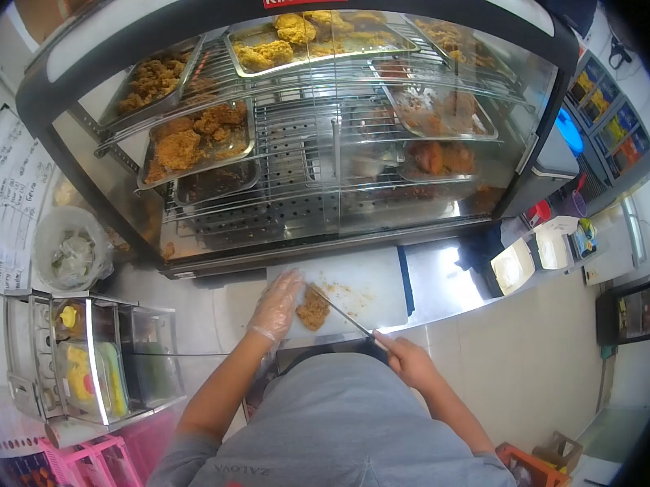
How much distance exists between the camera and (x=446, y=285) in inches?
25.55

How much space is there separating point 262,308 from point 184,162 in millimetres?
334

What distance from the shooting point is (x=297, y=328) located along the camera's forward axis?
58.2 centimetres

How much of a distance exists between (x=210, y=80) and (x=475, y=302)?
835 mm

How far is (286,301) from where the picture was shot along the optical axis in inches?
19.65

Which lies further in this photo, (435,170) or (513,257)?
(513,257)

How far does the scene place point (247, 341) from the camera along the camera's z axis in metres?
0.450

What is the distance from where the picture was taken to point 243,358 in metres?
0.415

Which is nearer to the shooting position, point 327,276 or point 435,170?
point 435,170

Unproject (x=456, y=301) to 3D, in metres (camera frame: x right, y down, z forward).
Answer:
(0.380, 0.161, 0.630)

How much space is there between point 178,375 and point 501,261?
1.205 meters

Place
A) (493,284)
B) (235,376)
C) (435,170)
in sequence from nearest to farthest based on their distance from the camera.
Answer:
(235,376), (435,170), (493,284)

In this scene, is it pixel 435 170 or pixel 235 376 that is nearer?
pixel 235 376

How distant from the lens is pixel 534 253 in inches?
24.28

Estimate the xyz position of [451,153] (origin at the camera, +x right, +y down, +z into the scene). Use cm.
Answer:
(31.6, -22.0, 53.0)

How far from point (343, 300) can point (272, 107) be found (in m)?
0.574

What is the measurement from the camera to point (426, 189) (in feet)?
1.917

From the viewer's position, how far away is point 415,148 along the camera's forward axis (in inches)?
21.77

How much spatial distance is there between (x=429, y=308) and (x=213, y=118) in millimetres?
700

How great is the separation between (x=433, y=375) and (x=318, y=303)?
322mm

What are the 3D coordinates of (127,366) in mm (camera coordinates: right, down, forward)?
(-628, 399, 544)

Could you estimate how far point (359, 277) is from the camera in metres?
0.643

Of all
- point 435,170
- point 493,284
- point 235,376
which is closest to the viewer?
point 235,376
